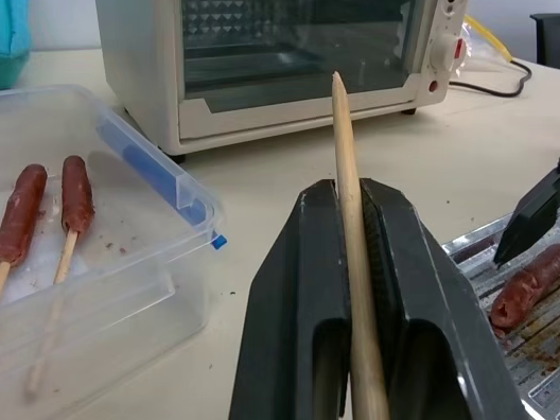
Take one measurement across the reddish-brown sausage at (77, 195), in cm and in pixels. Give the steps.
Physical size ≈ 1.8 cm
Endpoints: (63, 195), (91, 195)
Size in pixels = 91 − 63 = 28 px
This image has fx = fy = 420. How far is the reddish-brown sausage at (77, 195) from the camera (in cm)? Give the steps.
Distance from the camera = focal length × physical size / size in pixels = 420 × 1.8 / 28 = 27.0 cm
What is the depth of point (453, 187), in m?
0.364
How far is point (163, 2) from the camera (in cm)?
26.7
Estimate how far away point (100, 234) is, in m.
0.254
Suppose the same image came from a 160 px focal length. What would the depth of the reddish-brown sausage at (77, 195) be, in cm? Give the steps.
Distance from the camera = focal length × physical size / size in pixels = 160 × 1.8 / 28 = 10.3 cm
